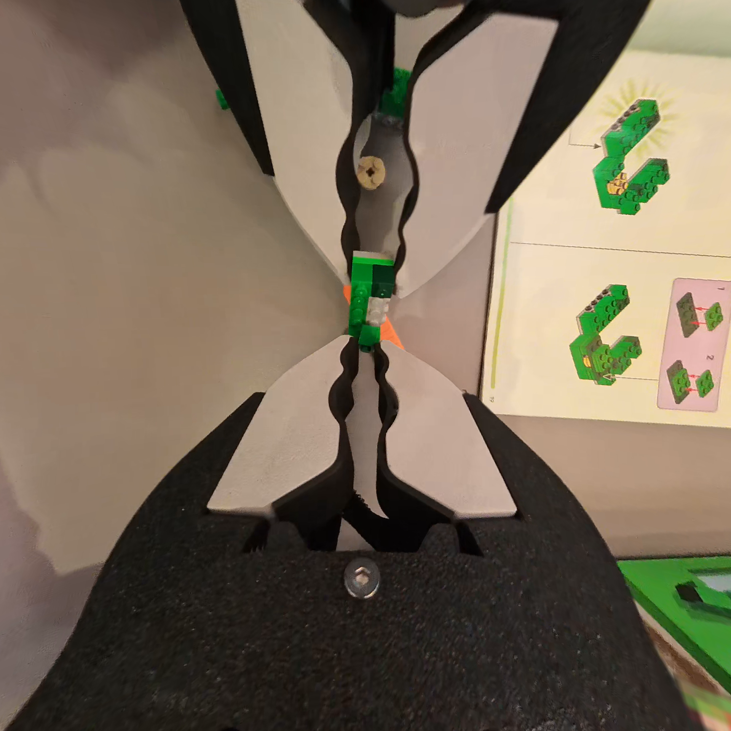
| depth order the spot at (570, 526) vs the spot at (685, 251) - farther | spot at (685, 251) |
| the spot at (617, 160) observed depth (millimeters) | 165 |
| the spot at (16, 161) depth from viewpoint (millimeters) | 166 |
